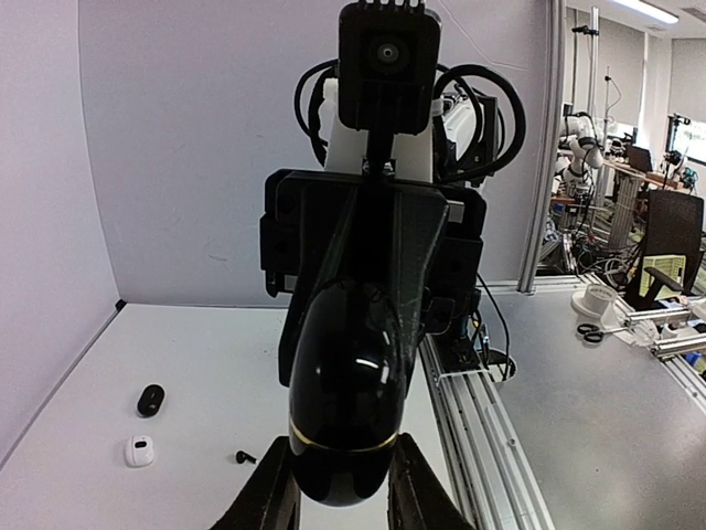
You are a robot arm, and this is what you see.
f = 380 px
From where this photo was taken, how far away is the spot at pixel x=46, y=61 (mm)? Roughly 521 mm from the viewpoint.
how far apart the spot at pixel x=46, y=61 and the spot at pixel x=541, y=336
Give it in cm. Straight line: 118.0 cm.
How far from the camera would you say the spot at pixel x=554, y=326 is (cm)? About 74.4 cm.
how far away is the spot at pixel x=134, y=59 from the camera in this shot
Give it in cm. Its depth is about 64.5 cm.
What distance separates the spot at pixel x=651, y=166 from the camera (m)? Maybe 2.174 m.
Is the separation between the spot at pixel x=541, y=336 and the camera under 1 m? yes
